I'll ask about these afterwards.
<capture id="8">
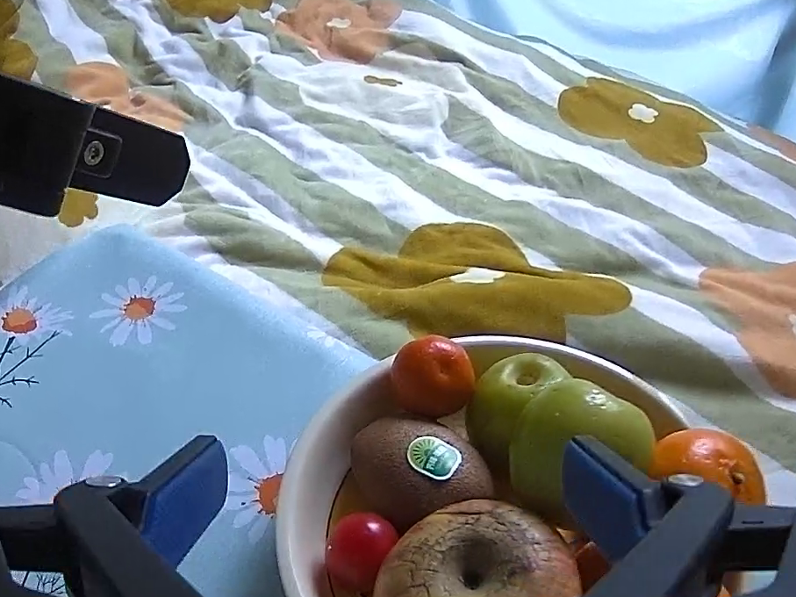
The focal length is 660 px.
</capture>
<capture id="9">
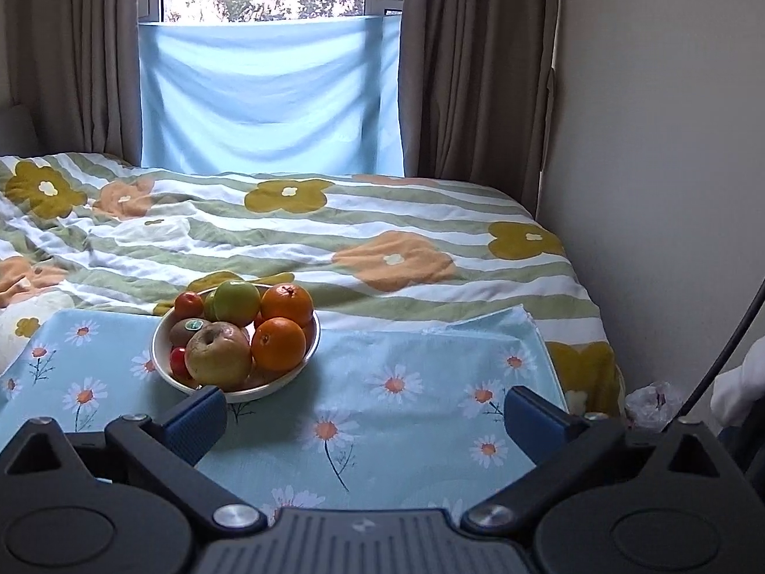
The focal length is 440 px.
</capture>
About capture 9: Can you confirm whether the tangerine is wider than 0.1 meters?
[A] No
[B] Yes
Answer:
[A]
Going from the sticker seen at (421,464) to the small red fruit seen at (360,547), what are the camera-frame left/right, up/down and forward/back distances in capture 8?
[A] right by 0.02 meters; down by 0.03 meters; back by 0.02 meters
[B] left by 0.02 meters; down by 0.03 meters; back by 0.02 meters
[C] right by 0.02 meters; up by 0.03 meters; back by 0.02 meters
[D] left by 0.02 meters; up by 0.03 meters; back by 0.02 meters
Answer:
[B]
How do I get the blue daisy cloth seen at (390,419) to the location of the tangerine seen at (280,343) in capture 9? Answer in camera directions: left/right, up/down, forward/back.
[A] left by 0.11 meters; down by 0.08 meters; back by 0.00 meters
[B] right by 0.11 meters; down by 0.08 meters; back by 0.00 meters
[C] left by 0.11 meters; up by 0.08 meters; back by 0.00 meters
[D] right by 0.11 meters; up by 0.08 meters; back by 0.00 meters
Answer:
[C]
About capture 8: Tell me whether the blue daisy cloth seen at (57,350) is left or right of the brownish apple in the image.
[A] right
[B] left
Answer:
[B]
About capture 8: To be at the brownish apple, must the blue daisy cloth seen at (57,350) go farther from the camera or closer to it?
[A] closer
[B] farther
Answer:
[A]
